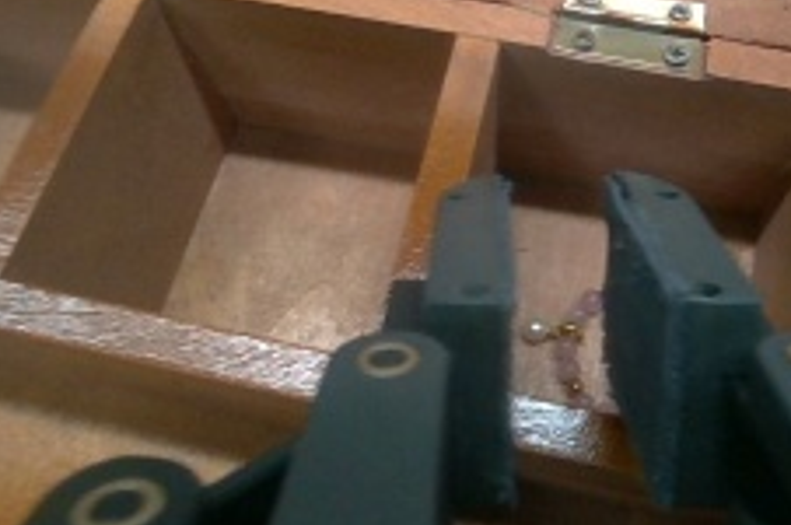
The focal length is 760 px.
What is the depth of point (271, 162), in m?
0.172
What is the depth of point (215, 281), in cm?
16.0
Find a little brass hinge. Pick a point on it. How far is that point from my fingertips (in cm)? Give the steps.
Where the fingertips would meet: at (548, 239), depth ≈ 11.2 cm
Little brass hinge: at (635, 29), depth ≈ 13.0 cm
Ahead = object depth - fingertip depth = 13.0 - 11.2 = 1.8 cm
Right of the fingertips ≈ 1.6 cm
Down from the fingertips ≈ -3.5 cm
Distance = sqrt(ahead^2 + right^2 + down^2) = sqrt(1.8^2 + 1.6^2 + (-3.5)^2) = 4.2 cm
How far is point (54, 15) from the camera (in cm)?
14.9
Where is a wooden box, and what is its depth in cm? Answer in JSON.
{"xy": [127, 103], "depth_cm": 13.4}
